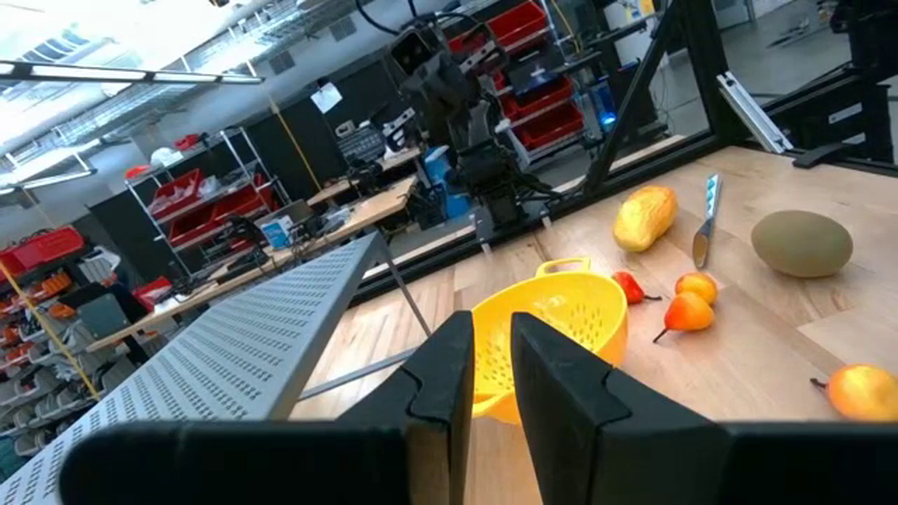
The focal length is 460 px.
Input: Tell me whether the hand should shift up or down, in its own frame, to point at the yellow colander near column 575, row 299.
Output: down
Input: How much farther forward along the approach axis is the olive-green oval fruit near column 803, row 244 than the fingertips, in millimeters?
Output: ~233 mm
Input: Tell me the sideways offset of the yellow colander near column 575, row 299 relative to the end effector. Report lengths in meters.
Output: 0.094 m to the right
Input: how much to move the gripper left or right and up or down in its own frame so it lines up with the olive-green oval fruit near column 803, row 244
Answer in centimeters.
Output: 25.9 cm to the right, 5.4 cm down
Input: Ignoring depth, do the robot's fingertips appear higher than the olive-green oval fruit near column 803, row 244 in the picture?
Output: no
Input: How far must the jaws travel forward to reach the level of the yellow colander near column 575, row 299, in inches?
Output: ~10.1 in
